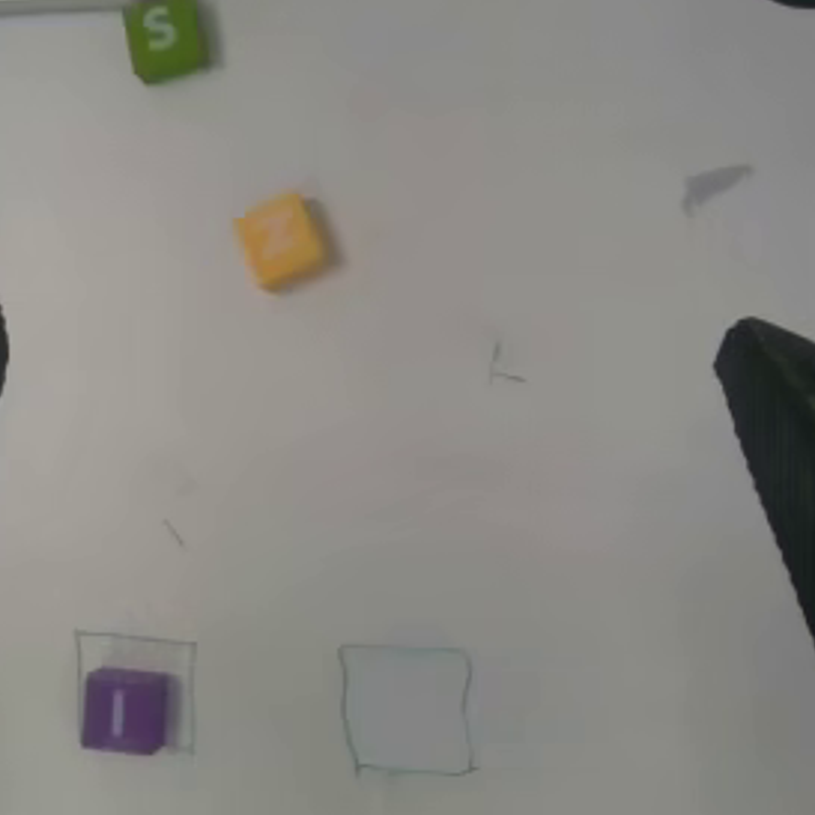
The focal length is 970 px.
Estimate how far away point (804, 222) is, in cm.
36.1
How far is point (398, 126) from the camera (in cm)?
39.4
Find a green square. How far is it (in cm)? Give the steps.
Pixel: (162, 19)
Edges: (157, 2), (173, 75)
Size in the image = sqrt((173 - 157)**2 + (75 - 2)**2) = 75 px
Real size ~ 3.1 cm
Distance = focal length * real size / size in the image = 970 * 3.1 / 75 = 40.1 cm
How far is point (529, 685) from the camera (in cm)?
36.7
